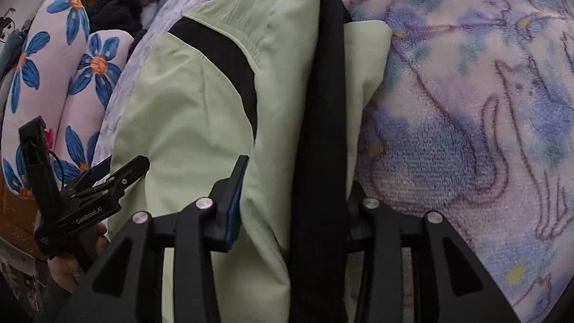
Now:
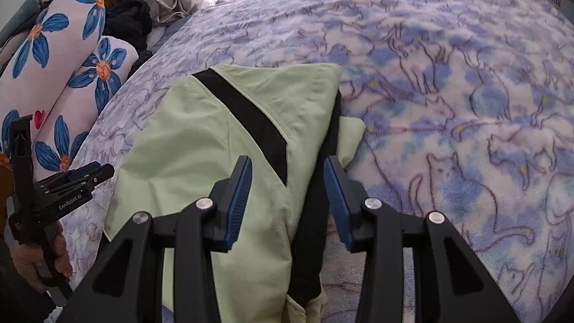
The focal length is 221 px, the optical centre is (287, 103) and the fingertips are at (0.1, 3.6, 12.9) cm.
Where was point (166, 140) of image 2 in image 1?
[142, 115]
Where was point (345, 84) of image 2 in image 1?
out of view
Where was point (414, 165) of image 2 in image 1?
[481, 81]
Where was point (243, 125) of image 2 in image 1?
[220, 68]
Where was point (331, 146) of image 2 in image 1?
[335, 62]
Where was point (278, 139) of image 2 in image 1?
[248, 73]
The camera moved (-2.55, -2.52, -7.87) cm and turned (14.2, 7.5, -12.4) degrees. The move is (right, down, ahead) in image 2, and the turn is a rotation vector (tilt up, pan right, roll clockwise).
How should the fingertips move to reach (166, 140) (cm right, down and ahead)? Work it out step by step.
Match in image 1: (142, 115)
Lens distortion: too large to triangulate
Depth by eye ≈ 24.3 cm
Right of the camera ≈ -15.1 cm
Down from the camera ≈ 4.6 cm
From the fingertips = (right, down, depth) - fingertips = (-15.1, 4.6, 24.3) - (0.1, 3.6, 12.9) = (-15.2, 1.0, 11.4) cm
Would the fingertips close on that exact spot? no
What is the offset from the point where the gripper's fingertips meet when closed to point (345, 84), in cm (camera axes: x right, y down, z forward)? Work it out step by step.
Match in image 1: out of view, so can't triangulate
Depth by eye ≈ 27.9 cm
Right of the camera ≈ 7.5 cm
Down from the camera ≈ -2.4 cm
From the fingertips = (right, down, depth) - fingertips = (7.5, -2.4, 27.9) - (0.1, 3.6, 12.9) = (7.4, -6.0, 15.0) cm
Would the fingertips close on that exact spot? no
